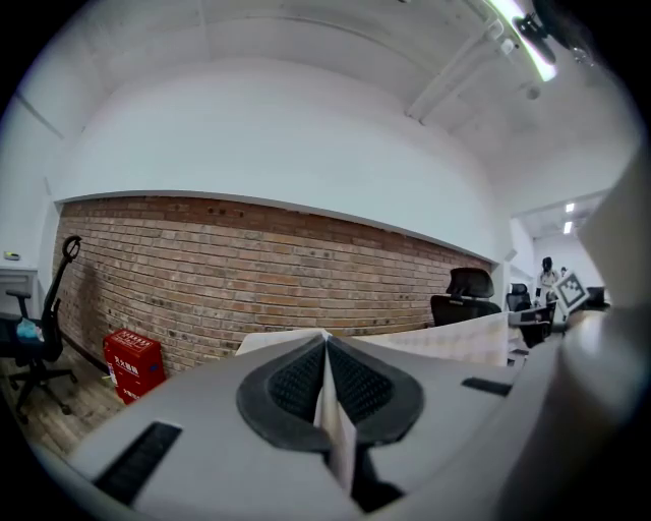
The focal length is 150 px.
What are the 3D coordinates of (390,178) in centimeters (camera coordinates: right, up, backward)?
(46.2, 57.7, -97.1)

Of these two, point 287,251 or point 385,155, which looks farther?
point 385,155

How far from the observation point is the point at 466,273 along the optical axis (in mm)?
780

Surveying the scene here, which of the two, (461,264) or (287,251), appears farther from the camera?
(461,264)

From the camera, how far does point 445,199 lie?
1.15m

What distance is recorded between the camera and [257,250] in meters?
0.84

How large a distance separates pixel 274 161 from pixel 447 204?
1.46 metres

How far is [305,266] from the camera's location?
90.3 cm

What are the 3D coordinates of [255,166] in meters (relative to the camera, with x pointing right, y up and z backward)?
(-0.381, 0.516, -0.731)

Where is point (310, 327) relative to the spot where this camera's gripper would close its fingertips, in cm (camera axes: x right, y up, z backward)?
(-9.4, -35.3, -76.9)

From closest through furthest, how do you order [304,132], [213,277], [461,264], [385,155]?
[213,277], [304,132], [385,155], [461,264]

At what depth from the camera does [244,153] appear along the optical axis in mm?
716

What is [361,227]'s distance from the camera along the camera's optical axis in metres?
1.02

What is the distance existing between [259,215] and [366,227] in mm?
700

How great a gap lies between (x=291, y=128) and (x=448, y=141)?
1979 millimetres

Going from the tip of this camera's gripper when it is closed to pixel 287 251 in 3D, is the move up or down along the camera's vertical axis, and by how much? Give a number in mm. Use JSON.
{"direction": "up", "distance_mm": 99}

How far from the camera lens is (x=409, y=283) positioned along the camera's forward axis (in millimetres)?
1104

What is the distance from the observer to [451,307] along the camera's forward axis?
2.628 feet

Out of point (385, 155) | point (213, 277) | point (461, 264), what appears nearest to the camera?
point (213, 277)

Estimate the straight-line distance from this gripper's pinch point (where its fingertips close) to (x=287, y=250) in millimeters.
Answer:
811

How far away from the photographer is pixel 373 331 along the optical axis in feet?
3.24

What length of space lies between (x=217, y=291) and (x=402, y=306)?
124.7 centimetres

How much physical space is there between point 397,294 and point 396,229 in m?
0.47

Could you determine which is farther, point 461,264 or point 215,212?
point 461,264

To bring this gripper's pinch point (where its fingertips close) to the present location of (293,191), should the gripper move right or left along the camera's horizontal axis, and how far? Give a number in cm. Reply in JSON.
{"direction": "left", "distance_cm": 17.8}

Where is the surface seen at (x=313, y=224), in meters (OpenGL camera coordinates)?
(-0.070, 0.219, -0.936)

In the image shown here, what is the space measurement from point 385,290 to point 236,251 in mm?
992
